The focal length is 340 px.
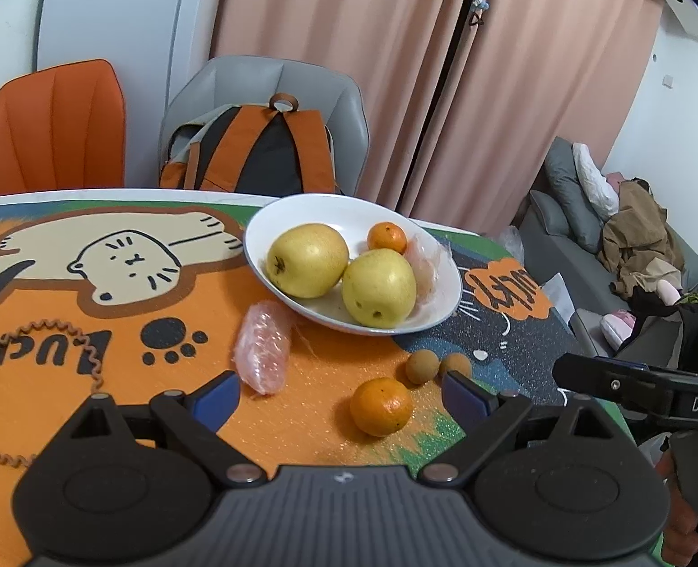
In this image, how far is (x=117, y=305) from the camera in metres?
0.233

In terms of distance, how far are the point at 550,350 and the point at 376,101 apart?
4.416 feet

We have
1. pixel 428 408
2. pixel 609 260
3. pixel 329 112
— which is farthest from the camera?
pixel 609 260

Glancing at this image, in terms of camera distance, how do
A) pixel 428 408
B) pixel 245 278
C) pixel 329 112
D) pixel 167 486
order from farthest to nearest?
pixel 329 112
pixel 245 278
pixel 428 408
pixel 167 486

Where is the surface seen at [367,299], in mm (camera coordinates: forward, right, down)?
(241, 13, 12)

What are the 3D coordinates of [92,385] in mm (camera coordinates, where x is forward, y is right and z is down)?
(173, -177, 69)

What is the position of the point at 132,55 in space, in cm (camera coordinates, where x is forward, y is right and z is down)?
(62.6, -59.8, -64.9)

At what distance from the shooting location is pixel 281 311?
25.3 cm

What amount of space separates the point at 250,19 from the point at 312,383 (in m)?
1.405

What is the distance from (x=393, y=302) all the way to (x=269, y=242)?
13.4cm

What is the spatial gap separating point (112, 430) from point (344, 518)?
0.198 feet

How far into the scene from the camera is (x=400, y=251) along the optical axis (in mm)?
349

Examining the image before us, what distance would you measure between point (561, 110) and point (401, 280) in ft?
6.600

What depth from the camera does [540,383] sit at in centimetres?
29.3

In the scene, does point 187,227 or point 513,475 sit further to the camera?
point 187,227

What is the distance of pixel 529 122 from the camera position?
1.496m

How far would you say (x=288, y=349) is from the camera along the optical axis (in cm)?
23.8

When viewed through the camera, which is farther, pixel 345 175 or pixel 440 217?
pixel 440 217

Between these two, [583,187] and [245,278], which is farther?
[583,187]

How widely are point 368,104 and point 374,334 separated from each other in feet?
4.540

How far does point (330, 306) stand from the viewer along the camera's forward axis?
0.941ft

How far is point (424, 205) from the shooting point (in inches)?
67.98

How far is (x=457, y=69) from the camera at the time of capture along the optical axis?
124.6cm
